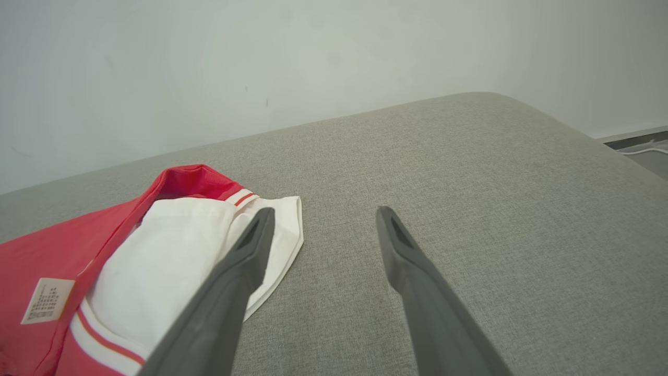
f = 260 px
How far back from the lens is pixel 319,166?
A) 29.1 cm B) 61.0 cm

A

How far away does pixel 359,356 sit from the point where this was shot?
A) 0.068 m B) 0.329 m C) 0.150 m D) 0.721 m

C

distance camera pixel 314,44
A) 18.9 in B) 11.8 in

A

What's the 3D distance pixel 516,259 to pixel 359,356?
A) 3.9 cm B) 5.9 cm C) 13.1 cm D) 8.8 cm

C

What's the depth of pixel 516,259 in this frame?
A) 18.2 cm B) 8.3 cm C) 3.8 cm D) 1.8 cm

A

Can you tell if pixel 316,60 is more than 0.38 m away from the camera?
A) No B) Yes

B

